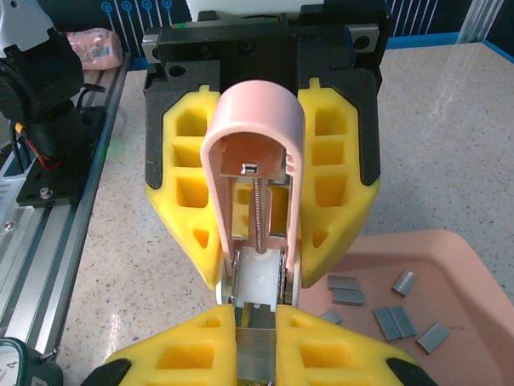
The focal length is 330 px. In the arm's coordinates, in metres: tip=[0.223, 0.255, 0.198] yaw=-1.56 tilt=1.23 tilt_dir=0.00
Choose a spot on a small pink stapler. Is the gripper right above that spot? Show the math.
Small pink stapler: pixel (259, 120)
Spot straight below the gripper: (256, 329)
Gap right in the picture ≈ 0.001 m
Gap up in the picture ≈ 0.017 m
Picture right, in the arm's axes = (cos(yaw), sin(yaw)) = (cos(-1.56), sin(-1.56)) = (0.011, -1.000)
Picture up, in the arm's axes = (-sin(yaw), cos(yaw)) = (1.000, 0.011)
Move = gap right × picture right + gap up × picture up = 0.001 × (0.011, -1.000) + 0.017 × (1.000, 0.011) = (0.017, -0.001) m
Goal = tip + move = (0.223, 0.255) + (0.017, -0.001) = (0.240, 0.254) m
Length of the move = √(0.017² + (-0.001)²) = 0.017 m
Lined up (within 0.02 m)? 0.017 < 0.02, so yes
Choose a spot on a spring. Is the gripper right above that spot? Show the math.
Spring: pixel (260, 215)
Spot straight below the gripper: (256, 329)
Gap right in the picture ≈ 0.001 m
Gap up in the picture ≈ 0.023 m
Picture right, in the arm's axes = (cos(yaw), sin(yaw)) = (cos(-1.56), sin(-1.56)) = (0.011, -1.000)
Picture up, in the arm's axes = (-sin(yaw), cos(yaw)) = (1.000, 0.011)
Move = gap right × picture right + gap up × picture up = 0.001 × (0.011, -1.000) + 0.023 × (1.000, 0.011) = (0.023, -0.001) m
Goal = tip + move = (0.223, 0.255) + (0.023, -0.001) = (0.246, 0.254) m
Length of the move = √(0.023² + (-0.001)²) = 0.023 m
Lined up (within 0.02 m)? 0.023 ≥ 0.02, so no
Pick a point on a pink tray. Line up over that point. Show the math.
Pink tray: pixel (471, 273)
Spot straight below the gripper: (256, 329)
Gap right in the picture ≈ 0.186 m
Gap up in the picture ≈ 0.110 m
Picture right, in the arm's axes = (cos(yaw), sin(yaw)) = (cos(-1.56), sin(-1.56)) = (0.011, -1.000)
Picture up, in the arm's axes = (-sin(yaw), cos(yaw)) = (1.000, 0.011)
Move = gap right × picture right + gap up × picture up = 0.186 × (0.011, -1.000) + 0.110 × (1.000, 0.011) = (0.112, -0.185) m
Goal = tip + move = (0.223, 0.255) + (0.112, -0.185) = (0.335, 0.070) m
Length of the move = √(0.112² + (-0.185)²) = 0.216 m
Lined up before moving (within 0.02 m)? 0.216 ≥ 0.02, so no
